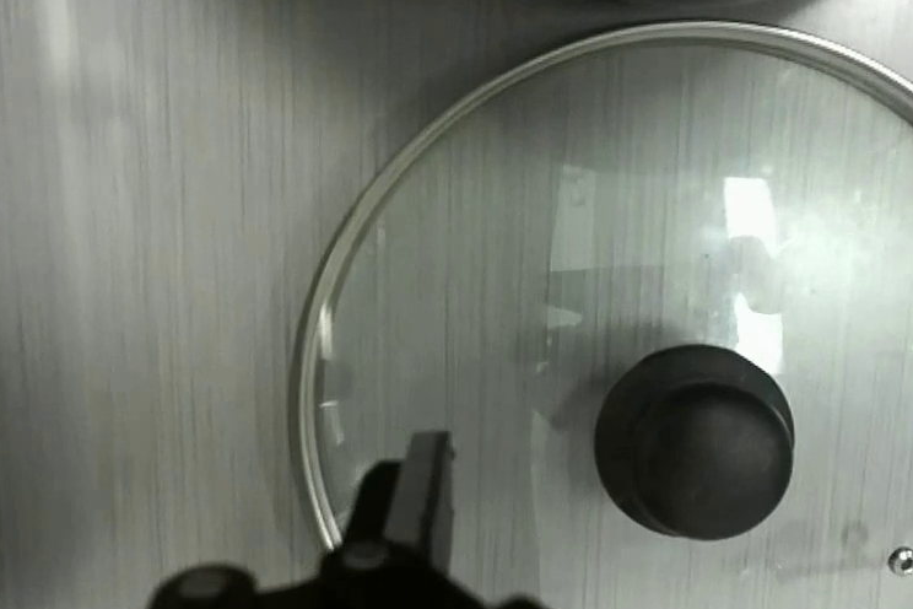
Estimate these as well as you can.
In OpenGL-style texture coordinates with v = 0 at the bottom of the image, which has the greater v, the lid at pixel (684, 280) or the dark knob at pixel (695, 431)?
the lid
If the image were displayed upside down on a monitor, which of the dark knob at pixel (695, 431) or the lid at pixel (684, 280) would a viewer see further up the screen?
the dark knob
